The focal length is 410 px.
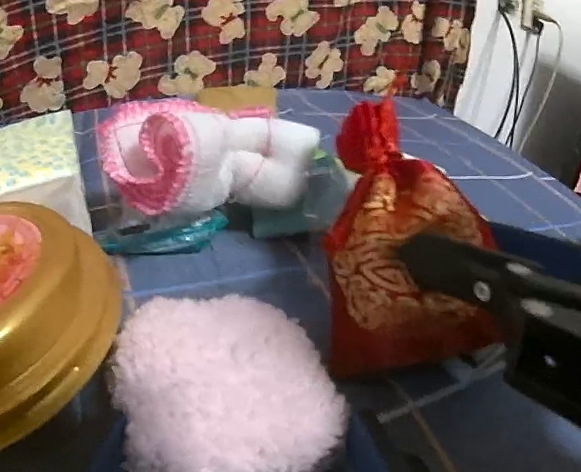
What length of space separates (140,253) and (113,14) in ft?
1.206

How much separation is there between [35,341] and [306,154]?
15.1cm

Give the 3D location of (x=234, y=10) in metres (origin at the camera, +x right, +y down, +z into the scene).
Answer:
(-0.062, -0.304, 0.476)

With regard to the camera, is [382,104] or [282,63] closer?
[382,104]

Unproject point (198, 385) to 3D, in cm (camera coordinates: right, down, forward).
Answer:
(-2.4, 3.8, 9.7)

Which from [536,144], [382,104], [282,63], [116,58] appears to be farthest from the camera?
[536,144]

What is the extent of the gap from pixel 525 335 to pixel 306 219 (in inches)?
6.08

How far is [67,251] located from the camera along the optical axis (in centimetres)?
11.6

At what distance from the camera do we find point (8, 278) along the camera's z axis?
0.328 feet

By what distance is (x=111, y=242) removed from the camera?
19.4cm

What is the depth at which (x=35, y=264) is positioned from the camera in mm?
107

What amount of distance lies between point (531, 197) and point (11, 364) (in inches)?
17.34

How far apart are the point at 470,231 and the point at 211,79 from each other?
0.467 metres

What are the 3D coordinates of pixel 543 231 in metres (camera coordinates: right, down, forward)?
(0.225, -0.015, 0.310)

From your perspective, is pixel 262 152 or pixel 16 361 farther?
pixel 262 152

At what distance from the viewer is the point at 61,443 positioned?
105mm

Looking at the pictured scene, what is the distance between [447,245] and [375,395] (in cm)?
6.5

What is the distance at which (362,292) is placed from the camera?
14.5cm

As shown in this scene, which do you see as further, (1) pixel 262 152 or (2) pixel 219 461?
(1) pixel 262 152

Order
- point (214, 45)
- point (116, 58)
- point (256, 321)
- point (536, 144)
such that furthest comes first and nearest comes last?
point (536, 144), point (214, 45), point (116, 58), point (256, 321)

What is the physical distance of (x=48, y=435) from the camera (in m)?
0.107

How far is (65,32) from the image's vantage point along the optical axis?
38.1 cm

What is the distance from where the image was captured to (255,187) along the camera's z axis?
7.85 inches
